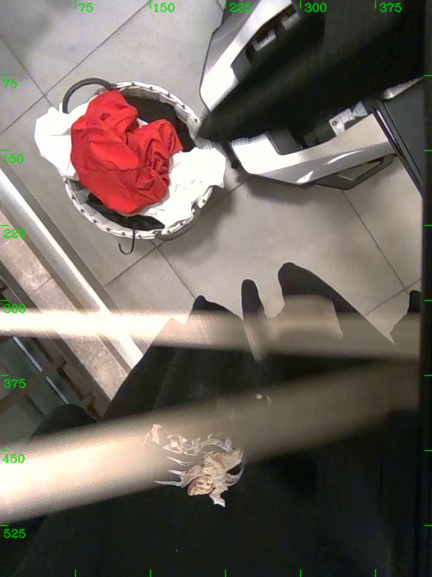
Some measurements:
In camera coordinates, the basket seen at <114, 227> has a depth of 100.2 cm.
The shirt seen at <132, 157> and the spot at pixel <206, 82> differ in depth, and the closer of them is the shirt seen at <132, 157>.
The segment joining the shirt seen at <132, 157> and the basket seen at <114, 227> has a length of 20.6 cm.
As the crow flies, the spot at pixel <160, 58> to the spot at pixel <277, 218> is 60.8 cm.
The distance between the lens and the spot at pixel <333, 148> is 102.1 cm.
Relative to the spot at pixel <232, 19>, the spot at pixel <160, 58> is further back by 25.4 cm.
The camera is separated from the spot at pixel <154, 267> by 132.3 cm.
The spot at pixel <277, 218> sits 129.3 cm from the camera.
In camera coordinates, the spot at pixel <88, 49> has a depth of 122.0 cm.
